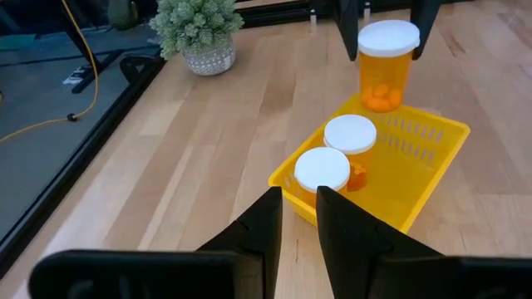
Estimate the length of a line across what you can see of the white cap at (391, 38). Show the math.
True size ≈ 4.3 cm
Edge pixels: (358, 38), (419, 38)
Size in the image = 419 - 358 = 61 px
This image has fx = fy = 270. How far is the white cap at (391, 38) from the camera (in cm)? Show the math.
Depth = focal length · true size / size in the image = 270 · 4.3 / 61 = 19.0 cm
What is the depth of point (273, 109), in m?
0.387
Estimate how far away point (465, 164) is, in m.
0.271
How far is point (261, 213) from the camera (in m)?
0.078
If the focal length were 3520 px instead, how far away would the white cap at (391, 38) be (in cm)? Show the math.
Depth = focal length · true size / size in the image = 3520 · 4.3 / 61 = 248.1 cm
